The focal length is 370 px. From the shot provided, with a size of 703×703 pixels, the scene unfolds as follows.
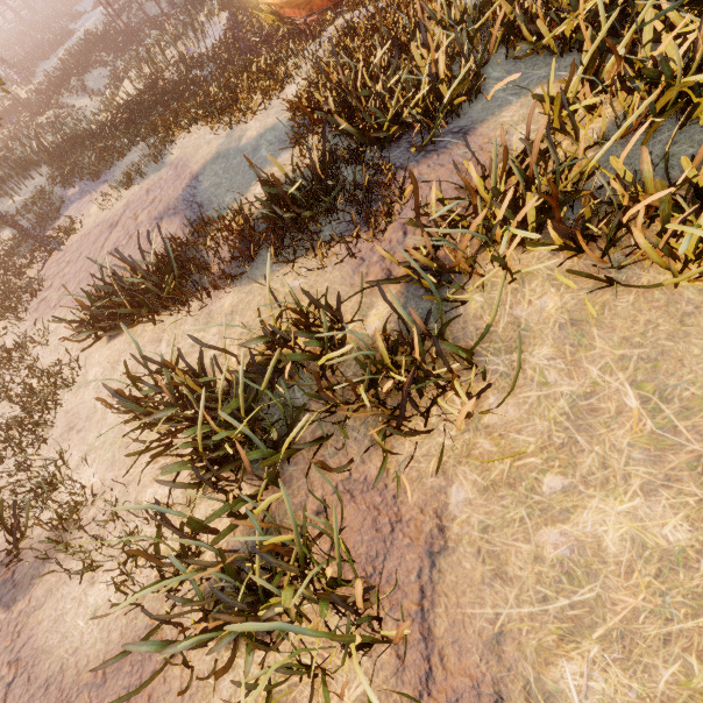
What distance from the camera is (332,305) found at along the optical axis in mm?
5426

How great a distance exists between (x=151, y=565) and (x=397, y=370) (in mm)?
3456

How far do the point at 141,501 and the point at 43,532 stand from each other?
66.5 inches

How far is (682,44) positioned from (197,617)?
8.31 metres

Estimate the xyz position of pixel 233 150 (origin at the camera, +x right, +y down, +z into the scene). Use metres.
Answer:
(-2.92, -4.97, 9.22)

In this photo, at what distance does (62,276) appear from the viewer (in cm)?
1012

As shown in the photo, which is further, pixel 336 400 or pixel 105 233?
pixel 105 233

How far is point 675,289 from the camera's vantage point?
11.8ft

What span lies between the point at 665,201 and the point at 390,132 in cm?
425

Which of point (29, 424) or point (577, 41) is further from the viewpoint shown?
point (29, 424)

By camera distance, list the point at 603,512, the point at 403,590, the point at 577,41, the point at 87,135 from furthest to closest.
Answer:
the point at 87,135, the point at 577,41, the point at 403,590, the point at 603,512

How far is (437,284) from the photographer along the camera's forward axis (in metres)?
4.81

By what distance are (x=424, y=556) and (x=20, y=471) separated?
6835 millimetres

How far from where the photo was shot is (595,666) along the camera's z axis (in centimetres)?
264

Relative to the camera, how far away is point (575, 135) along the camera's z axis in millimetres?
4749

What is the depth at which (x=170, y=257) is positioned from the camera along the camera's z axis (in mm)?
7575

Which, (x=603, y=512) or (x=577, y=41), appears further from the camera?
(x=577, y=41)

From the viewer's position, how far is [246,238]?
7161 mm

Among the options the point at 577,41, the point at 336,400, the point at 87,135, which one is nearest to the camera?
the point at 336,400

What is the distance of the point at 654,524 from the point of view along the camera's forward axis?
114 inches

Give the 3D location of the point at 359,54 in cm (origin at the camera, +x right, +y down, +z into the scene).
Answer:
(17, -653, 818)

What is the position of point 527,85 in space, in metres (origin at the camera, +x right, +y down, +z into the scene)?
(2.75, -4.14, 5.80)

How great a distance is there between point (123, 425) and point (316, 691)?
15.7 ft
